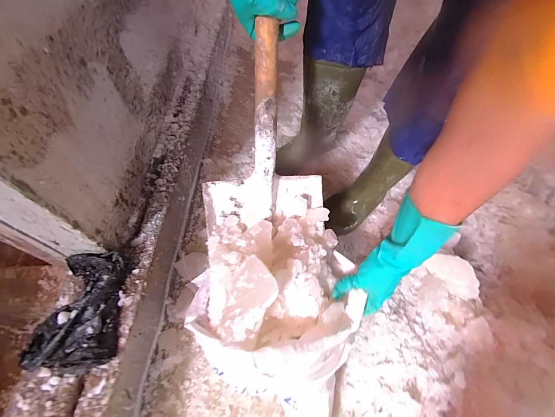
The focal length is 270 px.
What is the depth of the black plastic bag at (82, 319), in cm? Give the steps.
Edges: (73, 254), (73, 373)
Physical span ≈ 19.5 cm
Span in pixels = 373 − 254 = 119 px
Distance = focal length × physical span ÷ span in pixels = 270 × 19.5 ÷ 119 = 44.2 cm
